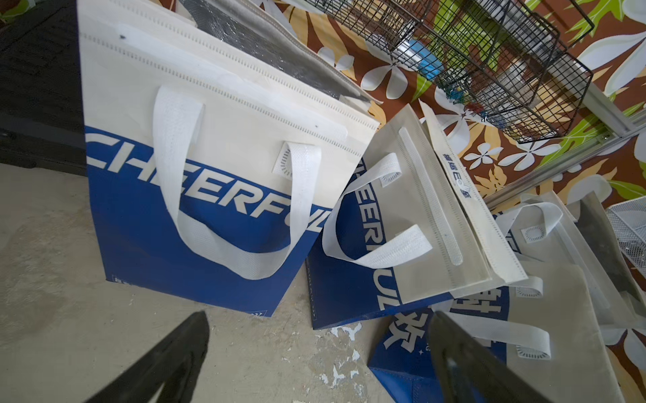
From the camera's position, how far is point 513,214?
39.0 centimetres

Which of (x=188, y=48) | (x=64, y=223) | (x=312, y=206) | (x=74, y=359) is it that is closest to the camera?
(x=188, y=48)

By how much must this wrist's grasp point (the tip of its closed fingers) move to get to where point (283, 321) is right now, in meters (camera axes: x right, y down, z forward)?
(-0.056, 0.125, 0.247)

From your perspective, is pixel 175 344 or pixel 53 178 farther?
pixel 53 178

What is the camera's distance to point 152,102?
0.467 ft

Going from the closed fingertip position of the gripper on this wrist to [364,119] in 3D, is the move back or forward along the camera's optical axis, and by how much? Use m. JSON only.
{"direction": "forward", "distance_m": 0.066}

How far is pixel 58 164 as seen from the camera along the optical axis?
11.19 inches

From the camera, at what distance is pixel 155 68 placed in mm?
132

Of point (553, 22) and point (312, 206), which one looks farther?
point (553, 22)

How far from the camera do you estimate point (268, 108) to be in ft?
0.49

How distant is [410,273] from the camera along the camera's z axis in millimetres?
222

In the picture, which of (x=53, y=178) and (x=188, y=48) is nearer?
(x=188, y=48)

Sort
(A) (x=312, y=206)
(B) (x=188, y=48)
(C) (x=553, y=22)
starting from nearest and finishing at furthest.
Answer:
(B) (x=188, y=48), (A) (x=312, y=206), (C) (x=553, y=22)

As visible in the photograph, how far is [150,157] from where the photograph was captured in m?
0.16

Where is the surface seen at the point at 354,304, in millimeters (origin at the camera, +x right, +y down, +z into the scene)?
(41, 123, 279)

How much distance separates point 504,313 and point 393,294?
0.635 ft

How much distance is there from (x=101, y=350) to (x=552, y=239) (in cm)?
64.9

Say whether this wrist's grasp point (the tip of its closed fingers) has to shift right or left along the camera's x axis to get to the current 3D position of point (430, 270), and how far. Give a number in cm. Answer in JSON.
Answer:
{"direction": "right", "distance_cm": 10.1}

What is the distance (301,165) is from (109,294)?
0.29 meters

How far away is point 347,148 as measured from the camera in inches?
6.73

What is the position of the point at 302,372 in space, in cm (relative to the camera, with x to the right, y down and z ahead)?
(-2.5, 23.3, 32.1)

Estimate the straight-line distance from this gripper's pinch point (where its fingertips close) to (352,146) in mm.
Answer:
118

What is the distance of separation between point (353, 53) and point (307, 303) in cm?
45.3

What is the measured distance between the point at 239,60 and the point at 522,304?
16.39 inches

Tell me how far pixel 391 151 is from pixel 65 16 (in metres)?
0.52

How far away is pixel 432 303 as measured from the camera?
217 mm

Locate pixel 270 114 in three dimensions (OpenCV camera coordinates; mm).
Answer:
(-34, -53, 152)
